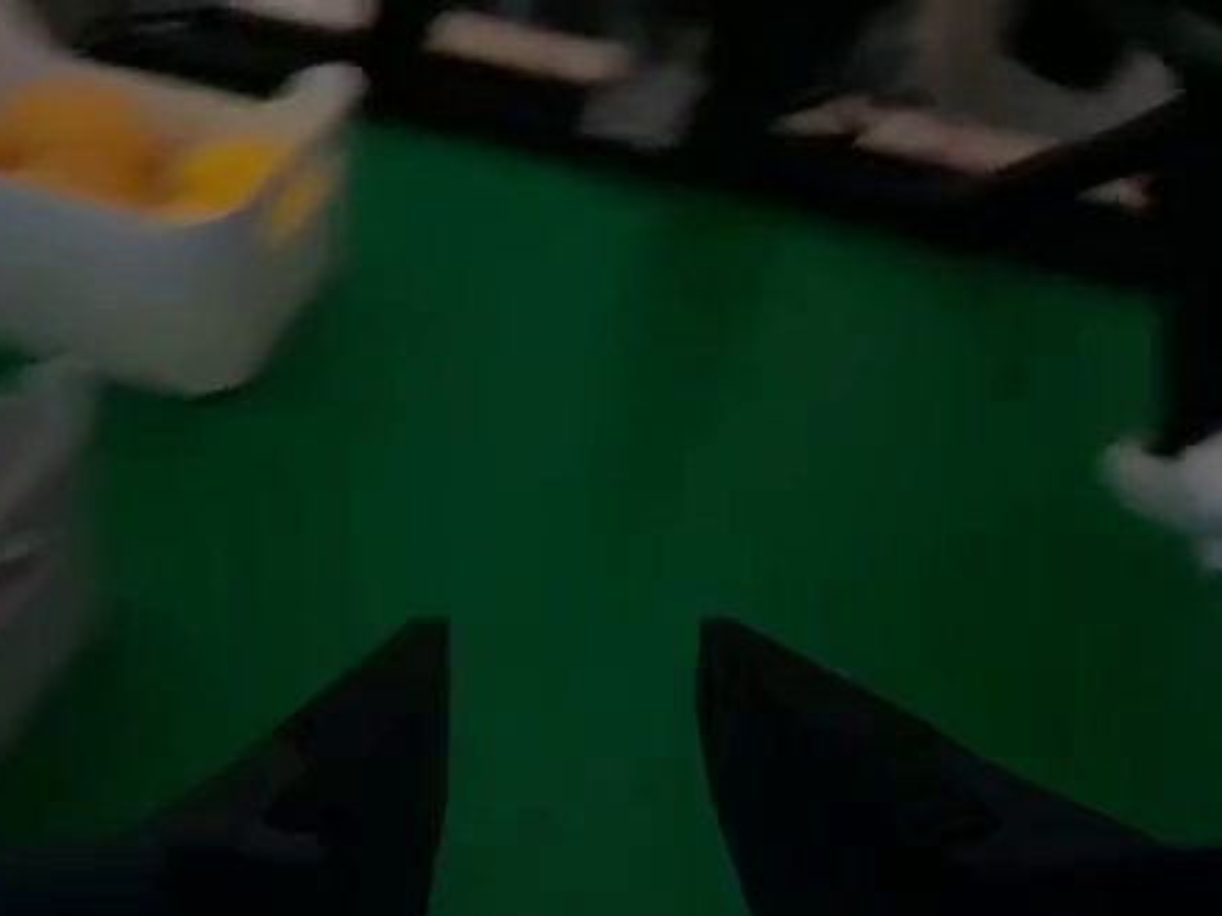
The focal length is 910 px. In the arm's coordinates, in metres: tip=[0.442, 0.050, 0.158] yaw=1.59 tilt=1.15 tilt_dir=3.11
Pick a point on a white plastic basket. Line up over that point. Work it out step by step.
White plastic basket: at (54, 274)
Where the gripper would land: below the image
Error right in the image ≈ -0.160 m
Error up in the image ≈ 0.220 m
Image right, in the arm's axes = (cos(yaw), sin(yaw)) = (cos(1.59), sin(1.59)) = (-0.019, 1.000)
Image up, in the arm's axes = (-sin(yaw), cos(yaw)) = (-1.000, -0.019)
Move = error right * image right + error up * image up = -0.160 * (-0.019, 1.000) + 0.220 * (-1.000, -0.019) = (-0.217, -0.164) m
Target = tip + move = (0.442, 0.050) + (-0.217, -0.164) = (0.225, -0.114) m
Distance to move = sqrt((-0.217)^2 + (-0.164)^2) = 0.272 m
Lined up before moving (within 0.02 m)? 0.272 >= 0.02, so no
